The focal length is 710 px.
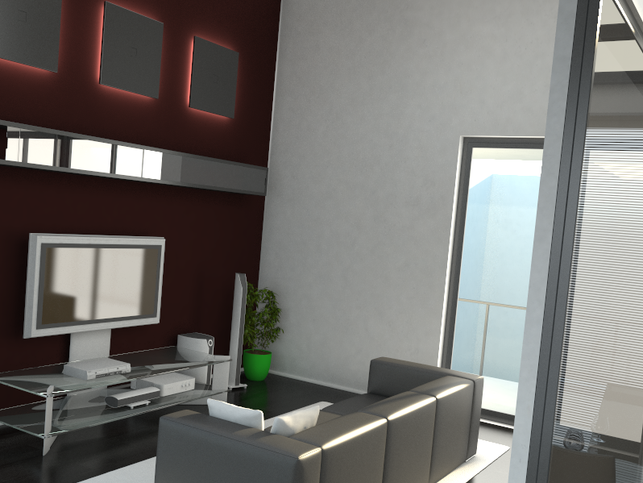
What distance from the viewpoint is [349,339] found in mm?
7556

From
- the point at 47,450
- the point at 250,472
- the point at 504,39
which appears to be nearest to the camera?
the point at 250,472

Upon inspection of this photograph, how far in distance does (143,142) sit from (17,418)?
2.63 m

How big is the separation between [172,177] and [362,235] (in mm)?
2145

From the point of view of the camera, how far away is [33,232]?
556cm

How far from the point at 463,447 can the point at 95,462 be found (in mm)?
2685

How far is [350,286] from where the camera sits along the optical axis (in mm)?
7561

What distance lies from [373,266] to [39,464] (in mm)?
3853

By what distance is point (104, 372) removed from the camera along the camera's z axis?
5.44 meters

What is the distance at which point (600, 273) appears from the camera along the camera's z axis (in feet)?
6.49

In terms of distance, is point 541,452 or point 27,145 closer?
point 541,452

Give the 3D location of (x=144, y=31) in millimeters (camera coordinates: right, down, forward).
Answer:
(-1555, -1846, 6308)

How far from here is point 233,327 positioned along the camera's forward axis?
7.22m

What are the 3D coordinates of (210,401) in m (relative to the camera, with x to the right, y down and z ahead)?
(-0.62, 0.89, 3.94)

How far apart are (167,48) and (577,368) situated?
18.1 ft

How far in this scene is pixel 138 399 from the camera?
227 inches

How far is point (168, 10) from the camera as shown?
6.61 m

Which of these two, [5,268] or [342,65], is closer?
[5,268]

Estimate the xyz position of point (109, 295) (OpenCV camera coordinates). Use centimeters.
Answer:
(-180, 46, 602)

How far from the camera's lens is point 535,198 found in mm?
6686

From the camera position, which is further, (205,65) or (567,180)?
(205,65)

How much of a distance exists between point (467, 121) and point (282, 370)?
3.36 meters

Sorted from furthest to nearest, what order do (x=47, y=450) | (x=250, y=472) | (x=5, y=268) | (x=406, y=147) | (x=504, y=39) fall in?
(x=406, y=147) > (x=504, y=39) > (x=5, y=268) > (x=47, y=450) > (x=250, y=472)
